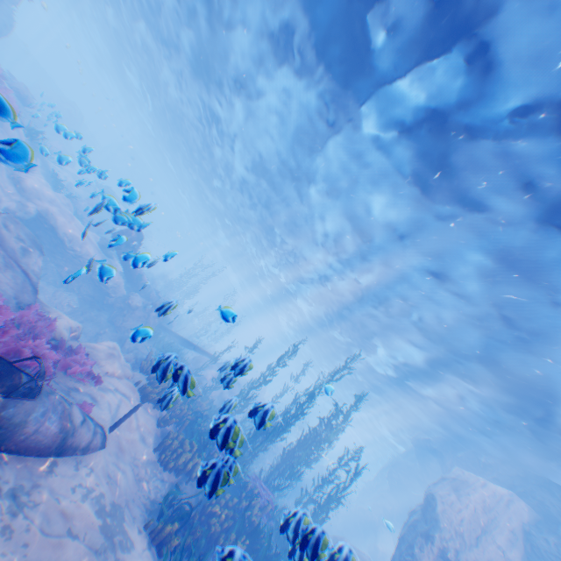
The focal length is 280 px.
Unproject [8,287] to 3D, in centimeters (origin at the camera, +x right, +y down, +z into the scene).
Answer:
(-706, 19, 727)

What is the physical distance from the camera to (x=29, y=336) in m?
6.35

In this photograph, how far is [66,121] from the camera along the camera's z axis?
32781 mm

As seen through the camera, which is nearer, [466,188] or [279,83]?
[466,188]

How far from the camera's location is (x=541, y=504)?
1375 cm

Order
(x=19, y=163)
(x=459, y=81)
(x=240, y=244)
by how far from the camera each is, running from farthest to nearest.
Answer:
(x=240, y=244), (x=459, y=81), (x=19, y=163)

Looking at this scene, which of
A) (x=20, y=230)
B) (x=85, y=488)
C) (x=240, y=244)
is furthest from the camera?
(x=240, y=244)

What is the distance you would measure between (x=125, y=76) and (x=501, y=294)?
45681 mm

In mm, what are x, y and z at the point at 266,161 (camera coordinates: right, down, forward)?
(-971, -7973, 18828)

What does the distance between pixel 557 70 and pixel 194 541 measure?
14427 mm

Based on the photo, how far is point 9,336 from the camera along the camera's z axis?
229 inches

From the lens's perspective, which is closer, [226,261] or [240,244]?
[240,244]

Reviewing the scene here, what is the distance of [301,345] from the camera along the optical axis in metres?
45.4

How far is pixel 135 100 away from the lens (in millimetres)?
38688

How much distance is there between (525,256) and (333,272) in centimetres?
1216

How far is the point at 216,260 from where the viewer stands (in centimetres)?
6856

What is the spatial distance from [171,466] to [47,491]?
14.9ft

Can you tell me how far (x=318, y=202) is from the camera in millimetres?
16578

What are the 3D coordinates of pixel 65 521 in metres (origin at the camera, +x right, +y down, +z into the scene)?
(-3.77, 4.23, 4.91)

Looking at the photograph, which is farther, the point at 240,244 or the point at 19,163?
the point at 240,244

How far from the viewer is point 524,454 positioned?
1474 cm

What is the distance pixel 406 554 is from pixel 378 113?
17.2 m

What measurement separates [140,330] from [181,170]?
4156 centimetres
